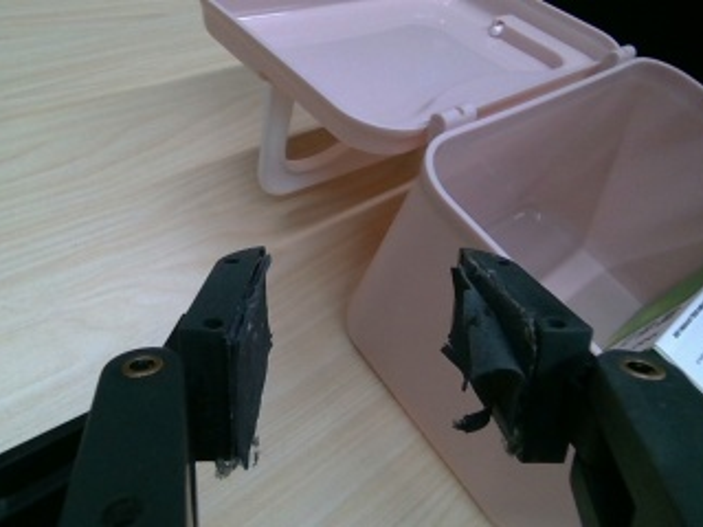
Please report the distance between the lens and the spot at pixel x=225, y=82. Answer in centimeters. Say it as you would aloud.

thirty-six centimetres

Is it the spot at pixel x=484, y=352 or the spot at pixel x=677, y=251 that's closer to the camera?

the spot at pixel x=484, y=352

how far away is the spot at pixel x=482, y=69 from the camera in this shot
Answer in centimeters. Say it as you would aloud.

twenty-nine centimetres

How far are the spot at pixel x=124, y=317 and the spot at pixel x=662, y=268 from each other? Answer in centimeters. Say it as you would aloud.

thirty-four centimetres

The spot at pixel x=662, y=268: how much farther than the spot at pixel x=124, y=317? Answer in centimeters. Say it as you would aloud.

nine centimetres

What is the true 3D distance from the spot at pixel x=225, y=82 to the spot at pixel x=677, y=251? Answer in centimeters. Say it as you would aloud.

thirty-four centimetres

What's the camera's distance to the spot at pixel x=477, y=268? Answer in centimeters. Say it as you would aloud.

ten centimetres

